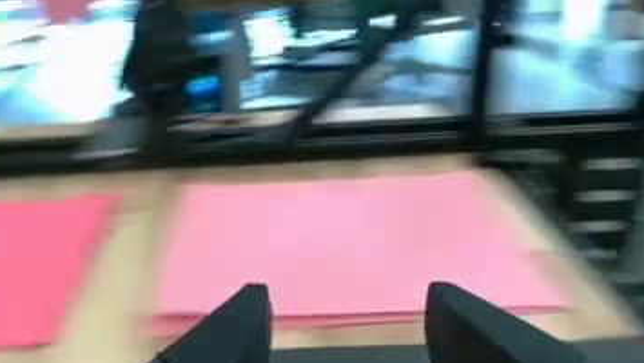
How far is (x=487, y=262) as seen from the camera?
1.692 ft

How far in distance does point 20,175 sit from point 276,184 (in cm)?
30.4

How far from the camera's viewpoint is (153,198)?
629 mm

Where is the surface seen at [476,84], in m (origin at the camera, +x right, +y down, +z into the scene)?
(0.173, -0.109, 0.673)

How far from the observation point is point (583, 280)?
490 millimetres

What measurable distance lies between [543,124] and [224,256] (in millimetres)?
439

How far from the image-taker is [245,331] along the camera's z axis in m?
0.081

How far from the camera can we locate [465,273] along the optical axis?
49.8 centimetres

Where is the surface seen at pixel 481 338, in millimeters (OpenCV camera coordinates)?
(22, 22, 82)

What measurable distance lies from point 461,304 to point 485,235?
483mm

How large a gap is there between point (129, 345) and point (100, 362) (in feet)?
0.077

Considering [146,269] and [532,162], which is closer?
[146,269]

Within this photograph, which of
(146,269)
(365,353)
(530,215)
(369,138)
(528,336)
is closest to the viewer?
(528,336)

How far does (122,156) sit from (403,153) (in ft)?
1.098

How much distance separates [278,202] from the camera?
2.029ft

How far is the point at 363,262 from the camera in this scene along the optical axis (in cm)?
51.5

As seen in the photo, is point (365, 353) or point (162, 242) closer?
point (365, 353)

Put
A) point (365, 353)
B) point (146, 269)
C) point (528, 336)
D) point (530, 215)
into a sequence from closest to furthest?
point (528, 336)
point (365, 353)
point (146, 269)
point (530, 215)

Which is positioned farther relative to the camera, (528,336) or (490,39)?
(490,39)

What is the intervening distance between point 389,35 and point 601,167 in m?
0.324

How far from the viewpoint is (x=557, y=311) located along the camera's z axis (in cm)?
45.1

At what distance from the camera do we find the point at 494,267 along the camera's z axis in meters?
0.507

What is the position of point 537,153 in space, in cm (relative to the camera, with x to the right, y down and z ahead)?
(26.2, -3.4, 72.5)
